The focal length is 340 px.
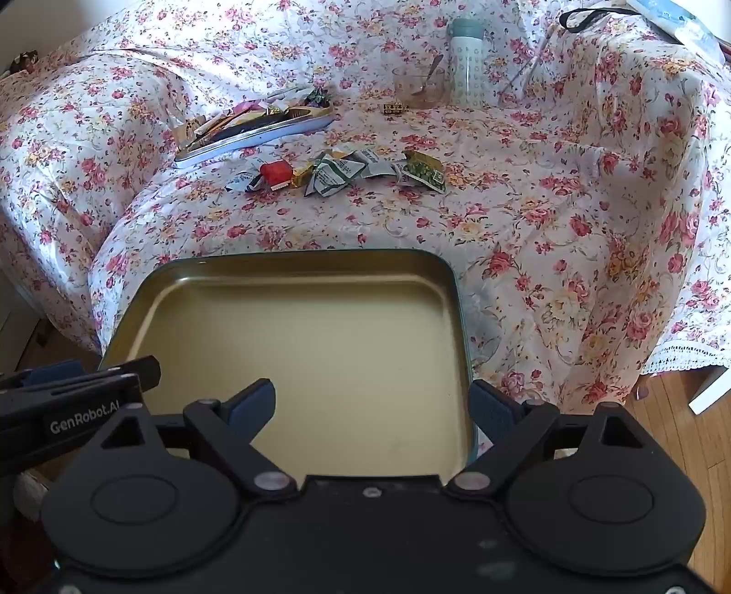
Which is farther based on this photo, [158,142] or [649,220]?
[158,142]

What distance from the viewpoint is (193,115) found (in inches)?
24.31

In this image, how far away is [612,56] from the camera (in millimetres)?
256

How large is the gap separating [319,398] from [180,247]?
0.266m

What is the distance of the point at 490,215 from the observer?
33.4cm

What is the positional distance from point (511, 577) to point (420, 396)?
212 millimetres

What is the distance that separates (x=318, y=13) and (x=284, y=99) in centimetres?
19.4

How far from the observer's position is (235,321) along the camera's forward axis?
0.978ft

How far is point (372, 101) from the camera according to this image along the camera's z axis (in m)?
0.625

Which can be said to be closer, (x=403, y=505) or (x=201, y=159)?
(x=403, y=505)

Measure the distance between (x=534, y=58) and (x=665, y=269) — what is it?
488 millimetres

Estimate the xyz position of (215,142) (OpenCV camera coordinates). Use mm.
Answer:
(-275, -269, 496)

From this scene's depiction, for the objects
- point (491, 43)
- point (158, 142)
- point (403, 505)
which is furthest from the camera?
point (158, 142)

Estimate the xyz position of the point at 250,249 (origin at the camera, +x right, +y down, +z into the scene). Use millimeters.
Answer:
(-133, -53, 345)

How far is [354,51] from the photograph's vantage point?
0.560m

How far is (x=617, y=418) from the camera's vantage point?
6.9 centimetres

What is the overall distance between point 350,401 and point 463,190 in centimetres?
26.3

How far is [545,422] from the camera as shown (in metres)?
0.074

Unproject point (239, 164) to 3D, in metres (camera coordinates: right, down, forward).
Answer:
(-0.221, -0.219, 0.493)

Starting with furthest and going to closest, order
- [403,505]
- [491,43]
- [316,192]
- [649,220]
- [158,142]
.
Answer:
[158,142] > [491,43] > [316,192] > [649,220] > [403,505]

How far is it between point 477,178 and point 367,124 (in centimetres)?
24.3

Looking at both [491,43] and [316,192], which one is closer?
[316,192]

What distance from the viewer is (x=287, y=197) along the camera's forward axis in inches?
15.72
